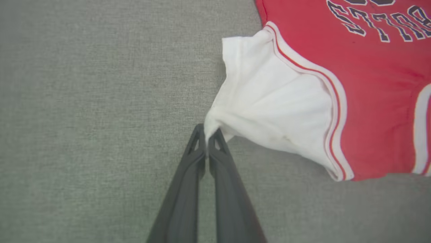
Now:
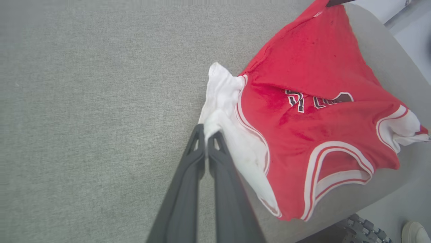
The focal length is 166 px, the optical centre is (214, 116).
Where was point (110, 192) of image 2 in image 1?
[177, 163]
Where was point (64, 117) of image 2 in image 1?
[128, 66]
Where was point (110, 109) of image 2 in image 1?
[181, 62]
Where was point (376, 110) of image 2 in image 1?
out of view
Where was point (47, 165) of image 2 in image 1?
[104, 120]
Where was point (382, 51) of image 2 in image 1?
out of view
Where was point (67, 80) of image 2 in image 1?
[133, 27]
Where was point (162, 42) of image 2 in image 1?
out of view
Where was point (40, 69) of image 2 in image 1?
[104, 13]
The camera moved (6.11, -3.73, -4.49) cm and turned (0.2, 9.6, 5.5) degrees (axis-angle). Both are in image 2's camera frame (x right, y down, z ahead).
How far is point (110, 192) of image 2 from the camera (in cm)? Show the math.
Same point in image 1: (177, 163)
Lens distortion: small
Corrected for the turn = (177, 163) rotated by (-0.2, -9.6, -5.5) degrees = (151, 171)
Disparity in x = 151 - 110 = 41 px
Pixels from centre = 151 - 214 = -63 px
Depth = (focal length * move right - pixels from centre * move ahead) / disparity = (166 * 6.11 - (-63) * (-4.49)) / 41 = (1014.26 - 282.87) / 41 = 731.39 / 41 = 17.8 cm
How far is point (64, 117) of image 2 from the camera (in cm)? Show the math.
Same point in image 1: (128, 66)
Lens distortion: too large to triangulate
Estimated depth ≈ 17.9 cm
